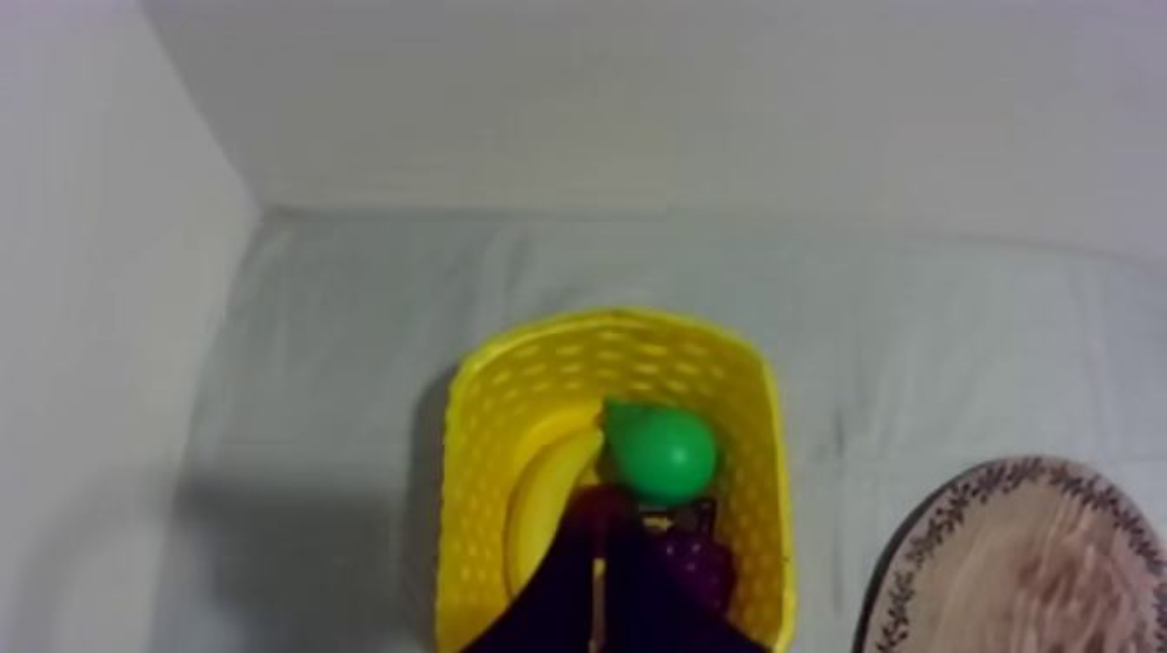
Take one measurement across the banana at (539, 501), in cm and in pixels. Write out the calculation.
True span ≈ 10.1 cm
Endpoints: (505, 565), (578, 433)
Apparent span = √((578 − 505)² + (565 − 433)²) = 151 px
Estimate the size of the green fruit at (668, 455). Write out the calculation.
True span ≈ 6.7 cm
Endpoints: (608, 447), (715, 463)
Apparent span = √((715 − 608)² + (463 − 447)²) = 108 px
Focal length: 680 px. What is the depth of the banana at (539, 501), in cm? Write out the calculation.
Distance from the camera = focal length × true span ÷ apparent span = 680 × 10.1 ÷ 151 = 45.5 cm
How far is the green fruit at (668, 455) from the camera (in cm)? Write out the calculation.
Distance from the camera = focal length × true span ÷ apparent span = 680 × 6.7 ÷ 108 = 42.2 cm
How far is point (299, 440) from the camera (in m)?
0.470
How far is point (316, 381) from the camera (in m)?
0.489
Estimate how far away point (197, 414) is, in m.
0.480
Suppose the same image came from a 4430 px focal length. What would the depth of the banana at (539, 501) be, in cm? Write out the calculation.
Distance from the camera = focal length × true span ÷ apparent span = 4430 × 10.1 ÷ 151 = 296.3 cm
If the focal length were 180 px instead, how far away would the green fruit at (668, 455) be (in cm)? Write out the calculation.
Distance from the camera = focal length × true span ÷ apparent span = 180 × 6.7 ÷ 108 = 11.2 cm
